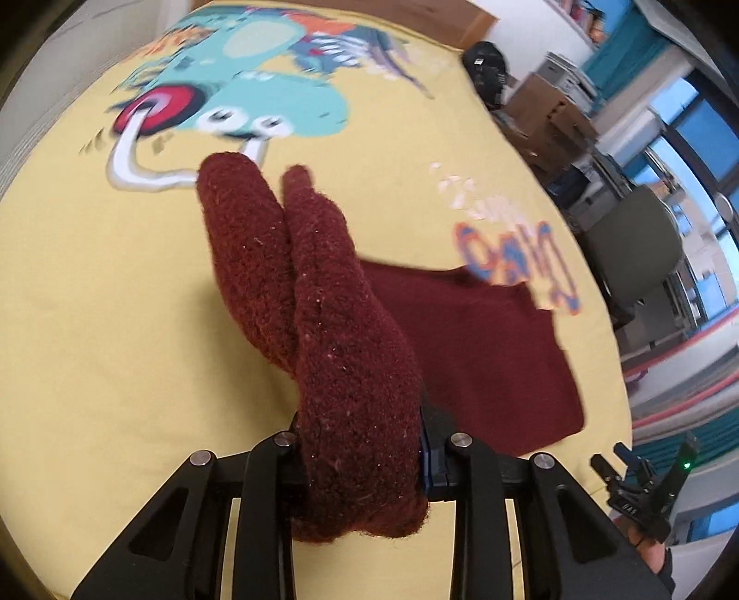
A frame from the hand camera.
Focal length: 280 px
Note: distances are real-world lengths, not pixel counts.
| direct distance point (x=373, y=286)–point (x=386, y=232) | 9.2 centimetres |
| direct distance point (x=454, y=197)–point (x=497, y=148) | 47.3 centimetres |
| direct distance point (x=460, y=494)–point (x=479, y=375) | 26.1 centimetres |
| which farther point (x=386, y=232) or point (x=497, y=148) | point (x=497, y=148) |
| camera range to point (x=333, y=478) | 6.4 centimetres |
| depth order point (x=454, y=197) vs point (x=460, y=494) - farther | point (x=454, y=197) |
